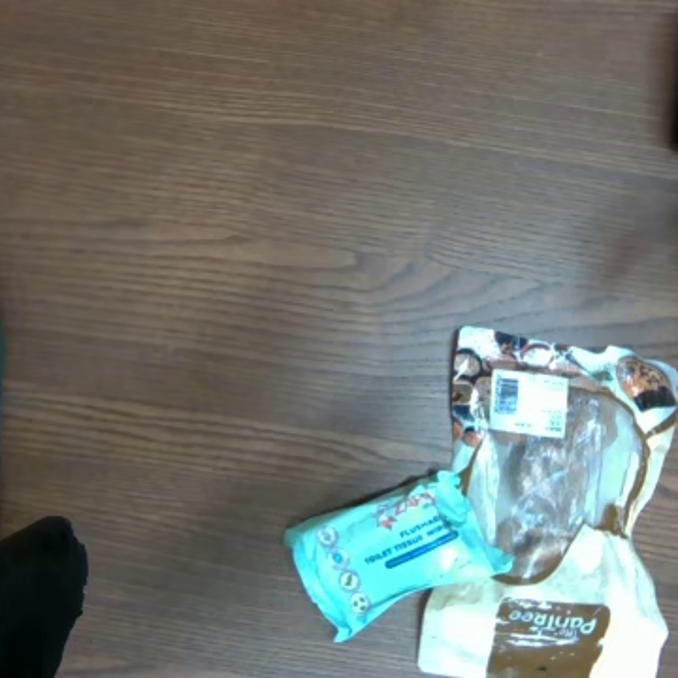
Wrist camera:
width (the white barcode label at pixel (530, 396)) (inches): 1.9
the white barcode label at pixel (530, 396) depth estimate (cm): 39.9
